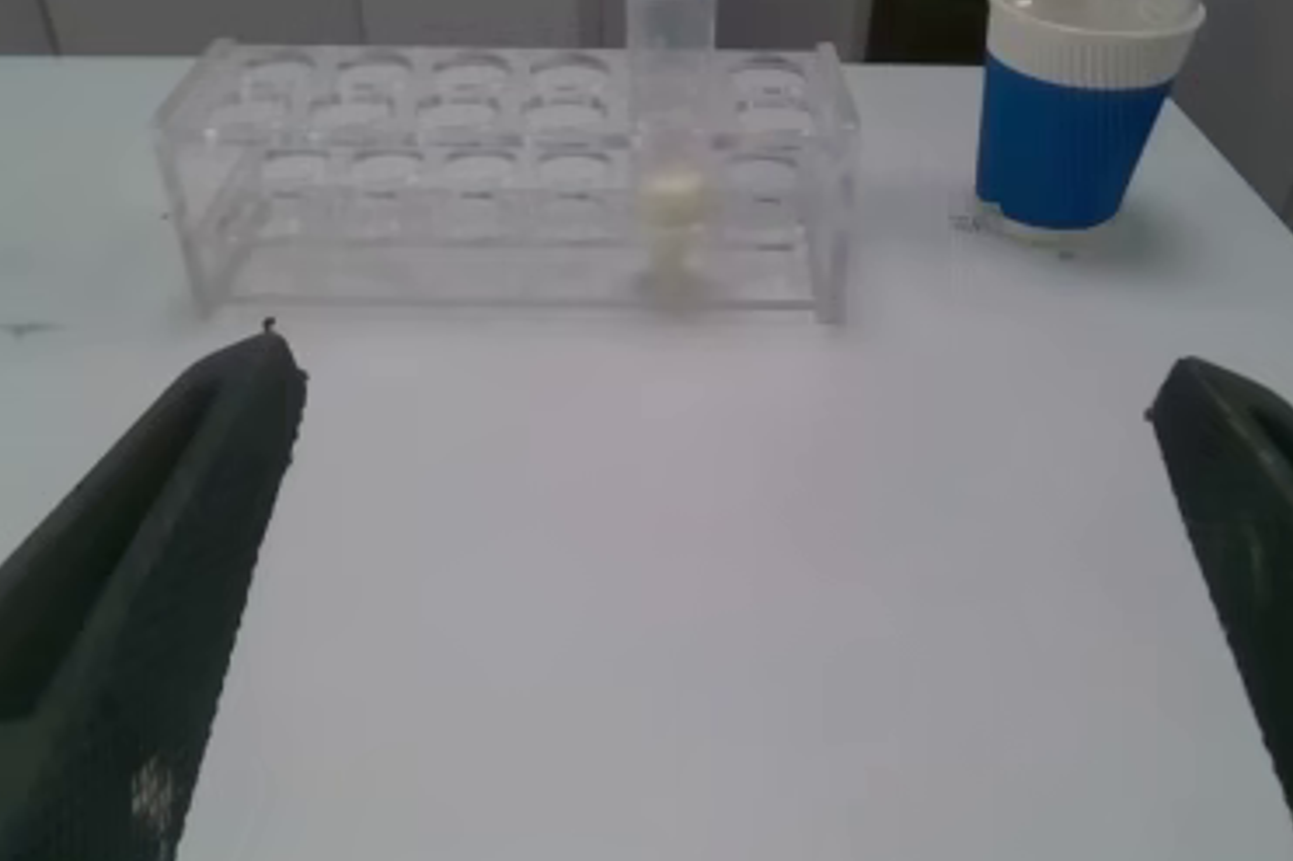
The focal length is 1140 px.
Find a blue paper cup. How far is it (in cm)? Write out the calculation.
Position in the image: (1078, 141)
Endpoints: (982, 96), (1160, 109)
Size in the image = √((1160 - 982)² + (109 - 96)²) = 178 px
True size ≈ 6.5 cm
Distance = focal length · true size / size in the image = 1140 · 6.5 / 178 = 41.6 cm
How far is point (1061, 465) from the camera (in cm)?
35.2
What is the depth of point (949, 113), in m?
0.554
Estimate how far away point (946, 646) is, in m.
0.298
